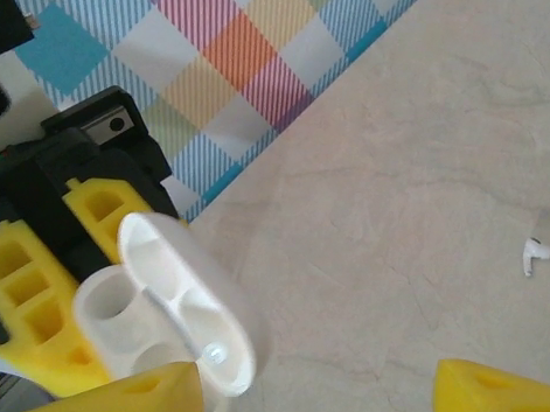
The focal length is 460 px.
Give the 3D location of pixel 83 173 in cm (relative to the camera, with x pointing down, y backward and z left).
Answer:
(-1.1, -16.0, 6.5)

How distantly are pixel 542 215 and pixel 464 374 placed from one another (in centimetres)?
38.0

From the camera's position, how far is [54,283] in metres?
0.142

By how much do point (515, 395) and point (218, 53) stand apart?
27.18 inches

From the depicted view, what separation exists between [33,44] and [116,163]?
21.49 inches

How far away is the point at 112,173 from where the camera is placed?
0.161m

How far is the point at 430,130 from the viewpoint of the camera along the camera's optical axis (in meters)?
0.537

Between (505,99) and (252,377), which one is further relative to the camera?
(505,99)

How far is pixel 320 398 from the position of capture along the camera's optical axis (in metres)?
0.440

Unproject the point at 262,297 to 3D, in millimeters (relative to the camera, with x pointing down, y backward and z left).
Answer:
(112, -565, 15)

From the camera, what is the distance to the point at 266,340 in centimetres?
11.1

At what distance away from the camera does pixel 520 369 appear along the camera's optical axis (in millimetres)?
342

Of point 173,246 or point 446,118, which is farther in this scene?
point 446,118

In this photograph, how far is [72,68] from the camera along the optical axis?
25.11 inches

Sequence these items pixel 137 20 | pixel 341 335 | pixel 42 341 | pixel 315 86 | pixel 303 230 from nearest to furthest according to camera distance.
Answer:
1. pixel 42 341
2. pixel 341 335
3. pixel 303 230
4. pixel 137 20
5. pixel 315 86

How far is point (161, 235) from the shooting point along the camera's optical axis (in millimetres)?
126

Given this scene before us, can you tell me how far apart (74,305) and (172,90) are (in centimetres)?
60.5
